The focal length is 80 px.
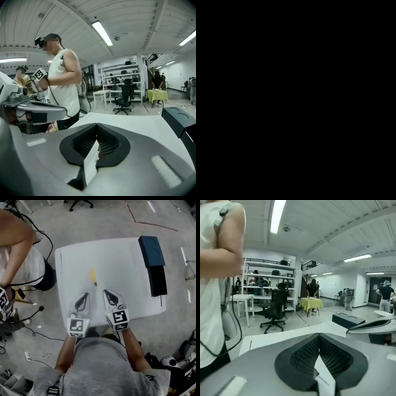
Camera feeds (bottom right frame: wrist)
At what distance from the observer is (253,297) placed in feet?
8.719

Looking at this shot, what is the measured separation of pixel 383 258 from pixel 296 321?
15.464 feet

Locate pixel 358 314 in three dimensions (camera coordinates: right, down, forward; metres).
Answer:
(2.823, 0.844, 2.853)

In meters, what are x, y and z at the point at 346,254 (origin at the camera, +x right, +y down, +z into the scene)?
(2.173, -2.128, 2.827)

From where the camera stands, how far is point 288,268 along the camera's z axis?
3.122m

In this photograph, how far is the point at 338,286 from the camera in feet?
16.884

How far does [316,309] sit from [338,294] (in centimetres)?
239.1

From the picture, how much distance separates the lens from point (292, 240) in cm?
265.4

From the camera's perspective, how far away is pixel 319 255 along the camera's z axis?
366.8 centimetres

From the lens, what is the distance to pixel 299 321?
7.930 feet

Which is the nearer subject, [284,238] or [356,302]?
[284,238]

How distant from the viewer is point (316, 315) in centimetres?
295.3

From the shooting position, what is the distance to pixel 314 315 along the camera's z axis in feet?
9.799

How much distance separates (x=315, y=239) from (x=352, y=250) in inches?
65.68

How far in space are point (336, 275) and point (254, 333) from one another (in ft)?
19.408

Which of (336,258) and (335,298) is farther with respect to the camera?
(335,298)

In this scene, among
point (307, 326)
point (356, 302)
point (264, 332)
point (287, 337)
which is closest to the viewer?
point (287, 337)

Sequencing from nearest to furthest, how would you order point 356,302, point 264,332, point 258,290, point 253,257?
point 264,332, point 258,290, point 356,302, point 253,257

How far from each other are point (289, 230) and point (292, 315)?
107.08 inches

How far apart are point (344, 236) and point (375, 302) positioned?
5.732 m

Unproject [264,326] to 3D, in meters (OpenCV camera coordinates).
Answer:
(-0.915, 0.758, 2.006)

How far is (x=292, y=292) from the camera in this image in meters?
3.696

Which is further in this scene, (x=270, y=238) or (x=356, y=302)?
(x=356, y=302)
